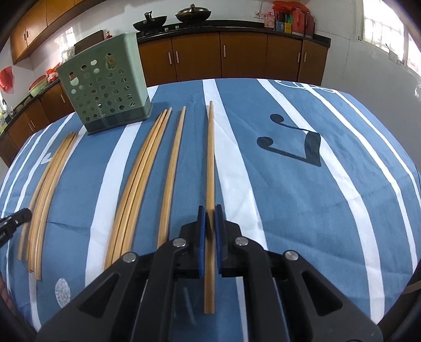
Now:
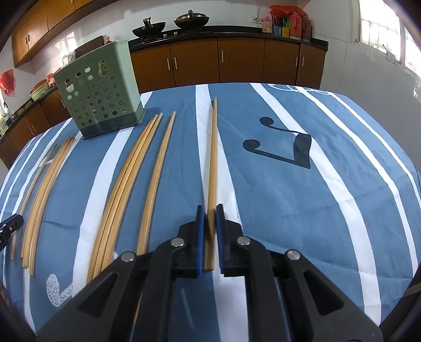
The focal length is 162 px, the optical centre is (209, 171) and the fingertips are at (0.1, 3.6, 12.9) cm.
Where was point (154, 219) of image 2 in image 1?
[172, 216]
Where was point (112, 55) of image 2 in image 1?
[121, 46]
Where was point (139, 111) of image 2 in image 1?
[147, 106]
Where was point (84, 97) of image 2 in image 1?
[90, 91]
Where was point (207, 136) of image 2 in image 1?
[219, 131]
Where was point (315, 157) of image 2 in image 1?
[324, 156]
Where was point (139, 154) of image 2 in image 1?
[151, 149]
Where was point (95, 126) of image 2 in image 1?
[101, 121]
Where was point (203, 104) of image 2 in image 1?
[212, 99]
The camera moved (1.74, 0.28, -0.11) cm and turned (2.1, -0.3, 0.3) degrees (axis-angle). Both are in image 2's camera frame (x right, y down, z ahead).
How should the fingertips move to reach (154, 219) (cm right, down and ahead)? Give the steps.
Same point in image 1: (172, 216)
Lens distortion: too large to triangulate
Estimated depth ≈ 12.9 cm
Right of the camera ≈ -4.8 cm
Down from the camera ≈ 4.1 cm
Offset = (right, down, depth) - fingertips = (-4.8, 4.1, 12.9) - (0.1, 3.6, 12.9) = (-4.9, 0.5, 0.0) cm
Is that point where the fingertips would close? maybe
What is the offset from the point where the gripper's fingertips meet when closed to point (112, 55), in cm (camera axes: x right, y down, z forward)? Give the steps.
Same point in image 1: (121, 46)
Lens distortion: too large to triangulate
Estimated depth ≈ 14.3 cm
Right of the camera ≈ -12.9 cm
Down from the camera ≈ -15.5 cm
Offset = (right, down, depth) - fingertips = (-12.9, -15.5, 14.3) - (0.1, 3.6, 12.9) = (-13.0, -19.1, 1.4) cm
Is that point where the fingertips would close? no
